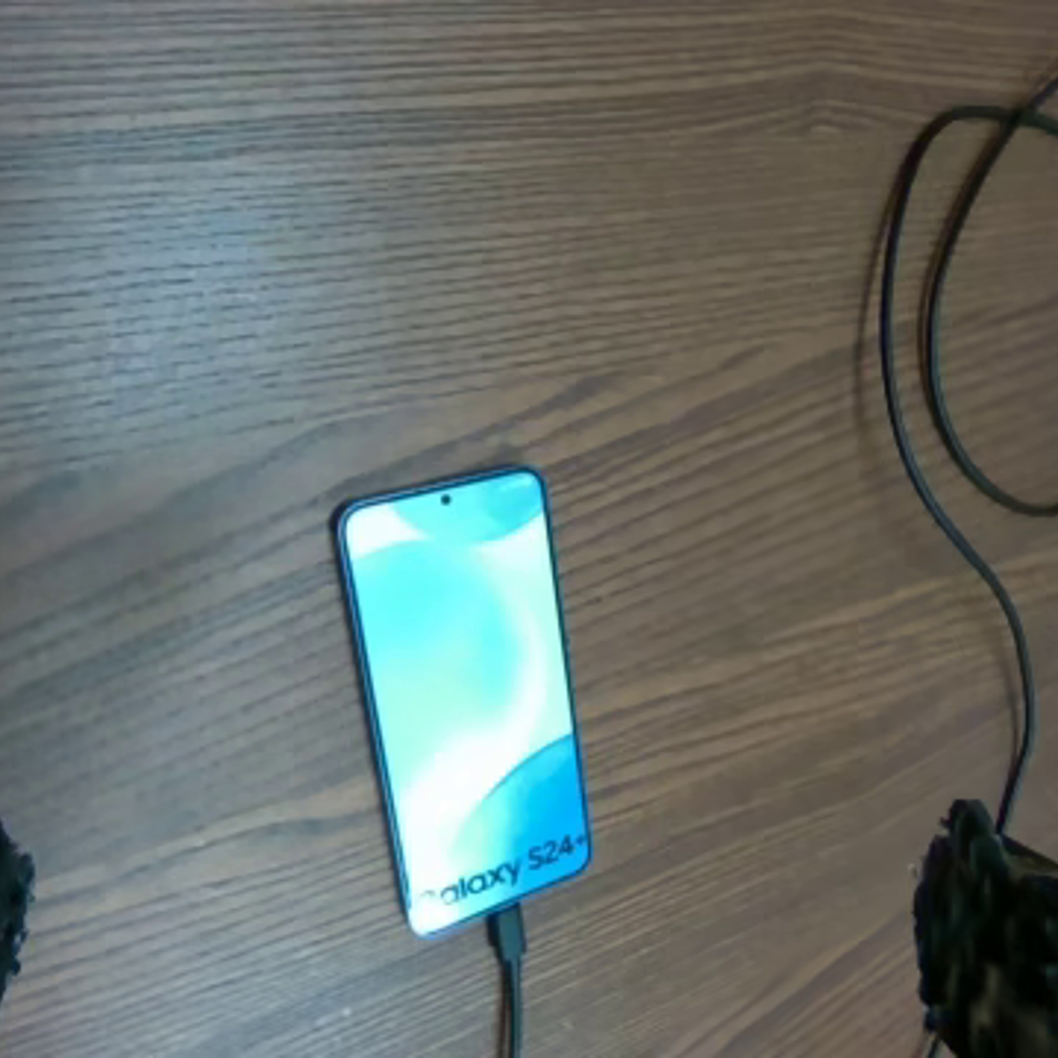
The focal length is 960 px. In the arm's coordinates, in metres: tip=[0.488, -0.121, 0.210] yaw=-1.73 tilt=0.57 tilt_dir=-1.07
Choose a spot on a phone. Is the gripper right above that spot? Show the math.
Phone: pixel (445, 545)
Spot straight below the gripper: (152, 563)
Offset right in the picture ≈ 0.092 m
Offset up in the picture ≈ 0.003 m
Picture right, in the arm's axes = (cos(yaw), sin(yaw)) = (cos(-1.73), sin(-1.73)) = (-0.159, -0.987)
Picture up, in the arm's axes = (-sin(yaw), cos(yaw)) = (0.987, -0.159)
Move = offset right × picture right + offset up × picture up = 0.092 × (-0.159, -0.987) + 0.003 × (0.987, -0.159) = (-0.012, -0.091) m
New position = tip + move = (0.488, -0.121) + (-0.012, -0.091) = (0.476, -0.212) m
Length of the move = √((-0.012)² + (-0.091)²) = 0.092 m
Lined up (within 0.02 m)? 0.092 ≥ 0.02, so no
